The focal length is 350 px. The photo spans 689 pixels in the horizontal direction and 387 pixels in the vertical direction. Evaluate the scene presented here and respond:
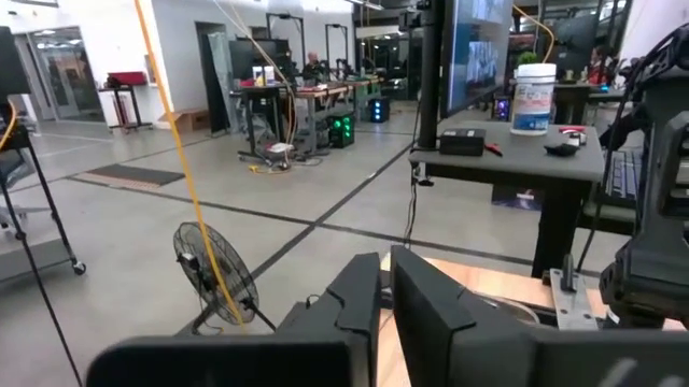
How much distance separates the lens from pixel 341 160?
4.170 meters

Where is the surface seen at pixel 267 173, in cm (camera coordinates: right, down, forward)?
(-87.6, -25.6, 383.1)

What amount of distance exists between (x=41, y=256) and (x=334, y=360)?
2.820m

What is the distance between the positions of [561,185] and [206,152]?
4.546 m

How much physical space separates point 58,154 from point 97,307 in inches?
155.80

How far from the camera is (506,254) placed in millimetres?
2231

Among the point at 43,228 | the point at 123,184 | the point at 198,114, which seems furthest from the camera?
the point at 198,114

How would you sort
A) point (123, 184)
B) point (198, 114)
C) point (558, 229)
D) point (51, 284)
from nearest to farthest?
1. point (558, 229)
2. point (51, 284)
3. point (123, 184)
4. point (198, 114)

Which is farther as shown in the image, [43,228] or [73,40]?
[73,40]

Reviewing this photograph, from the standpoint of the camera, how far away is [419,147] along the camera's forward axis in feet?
3.220

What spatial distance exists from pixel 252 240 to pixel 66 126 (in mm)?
5143

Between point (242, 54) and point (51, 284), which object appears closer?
point (51, 284)

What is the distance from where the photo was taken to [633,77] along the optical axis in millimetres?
458

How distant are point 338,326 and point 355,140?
5.070 m

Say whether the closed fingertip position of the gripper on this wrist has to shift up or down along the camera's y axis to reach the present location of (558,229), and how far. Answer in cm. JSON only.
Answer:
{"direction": "down", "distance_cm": 5.9}

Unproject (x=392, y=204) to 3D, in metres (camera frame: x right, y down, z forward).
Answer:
(0.385, 0.067, 2.990)

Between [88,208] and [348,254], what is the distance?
2.451 m

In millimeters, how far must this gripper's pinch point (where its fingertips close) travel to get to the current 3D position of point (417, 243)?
2361

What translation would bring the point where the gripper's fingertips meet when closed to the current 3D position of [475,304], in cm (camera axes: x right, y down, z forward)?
(1.5, 0.2, -4.2)

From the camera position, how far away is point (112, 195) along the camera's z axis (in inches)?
131.20

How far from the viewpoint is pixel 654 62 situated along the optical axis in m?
0.444

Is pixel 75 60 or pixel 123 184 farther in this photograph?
pixel 75 60

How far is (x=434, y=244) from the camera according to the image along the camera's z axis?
2.378 metres

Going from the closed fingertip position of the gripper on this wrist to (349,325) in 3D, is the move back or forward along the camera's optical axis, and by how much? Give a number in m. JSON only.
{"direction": "back", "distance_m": 0.049}

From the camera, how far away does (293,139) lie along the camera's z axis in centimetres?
442.8

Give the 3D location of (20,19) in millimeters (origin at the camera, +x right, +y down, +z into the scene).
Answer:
(-4740, -2575, 5035)

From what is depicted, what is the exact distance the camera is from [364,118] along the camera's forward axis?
5927mm
